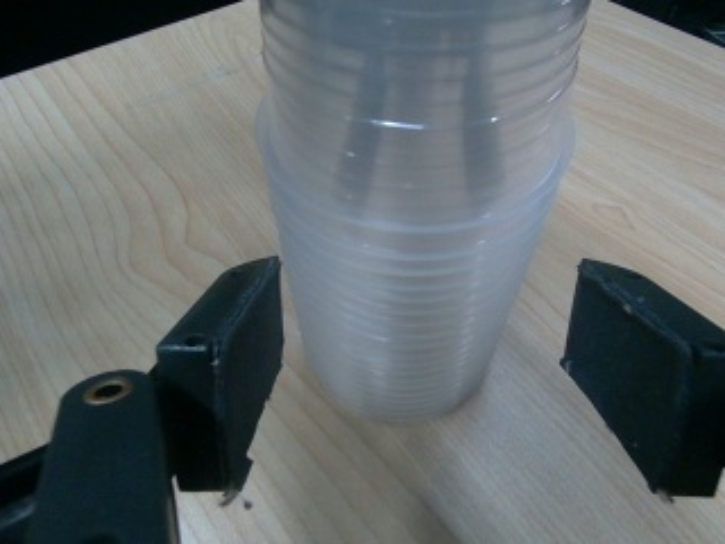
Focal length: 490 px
Operator: What's the depth to the spot at pixel (x=141, y=327)? Use a full sentence.
Robot: The distance between the lens and the spot at pixel (x=141, y=327) is 195 mm.
Operator: I'm checking: the spot at pixel (x=207, y=504) further than 86 mm from the camera? (yes/no)
Robot: Yes
Operator: Distance, the spot at pixel (x=563, y=207) to the spot at pixel (x=510, y=459)? Reply in plain English.
Robot: Straight-line distance, the spot at pixel (x=563, y=207) to the spot at pixel (x=510, y=459): 126 mm.
Operator: Is the camera more than 100 mm away from the spot at pixel (x=121, y=250)? (yes/no)
Robot: Yes
Operator: Estimate depth: the spot at pixel (x=563, y=207). Use a full sentence.
Robot: The distance between the camera and the spot at pixel (x=563, y=207) comes out to 232 mm.
